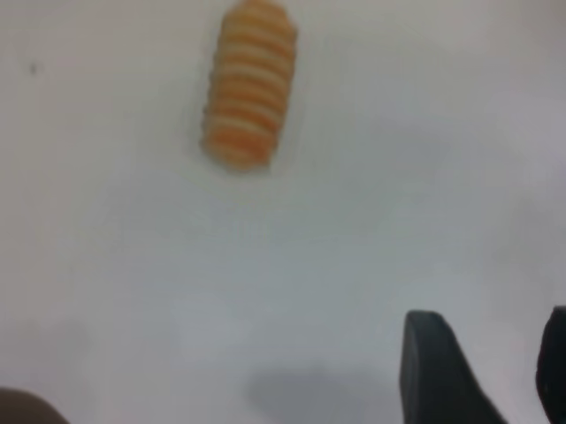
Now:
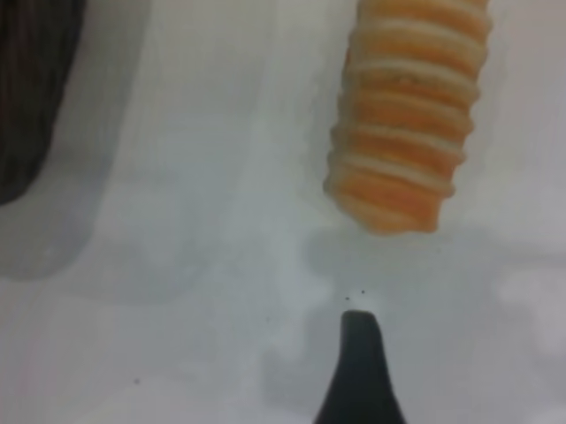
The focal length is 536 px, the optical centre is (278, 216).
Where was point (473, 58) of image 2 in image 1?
[286, 67]
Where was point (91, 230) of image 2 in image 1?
[43, 179]
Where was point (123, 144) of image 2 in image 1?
[66, 125]
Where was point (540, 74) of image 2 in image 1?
[333, 83]
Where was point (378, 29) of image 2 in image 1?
[229, 50]
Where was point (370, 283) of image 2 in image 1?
[234, 206]
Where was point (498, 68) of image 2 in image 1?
[308, 80]
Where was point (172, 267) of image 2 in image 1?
[100, 201]
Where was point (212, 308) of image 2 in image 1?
[128, 226]
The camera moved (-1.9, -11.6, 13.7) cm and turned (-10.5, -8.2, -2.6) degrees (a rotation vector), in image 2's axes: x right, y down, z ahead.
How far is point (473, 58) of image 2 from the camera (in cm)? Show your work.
In image 1: (286, 67)
Lens distortion: small
With the camera's turn undone = (286, 67) rotated by (10.5, 8.2, 2.6) degrees = (377, -47)
Shift in y = -47 - 58 = -105 px
Pixels from centre = -47 - 216 = -263 px
Depth = (focal length · move down - pixels from centre · move ahead) / shift = (536 · (-11.6) - (-263) · 13.7) / (-105) = (-6217.6 - (-3603.1)) / (-105) = -2614.5 / (-105) = 24.9 cm
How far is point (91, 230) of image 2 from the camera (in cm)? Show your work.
In image 1: (43, 179)
Lens distortion: small
With the camera's turn undone = (43, 179) rotated by (10.5, 8.2, 2.6) degrees = (128, 73)
Shift in y = 73 - 230 = -157 px
Pixels from centre = 73 - 216 = -143 px
Depth = (focal length · move down - pixels from centre · move ahead) / shift = (536 · (-11.6) - (-143) · 13.7) / (-157) = (-6217.6 - (-1959.1)) / (-157) = -4258.5 / (-157) = 27.1 cm
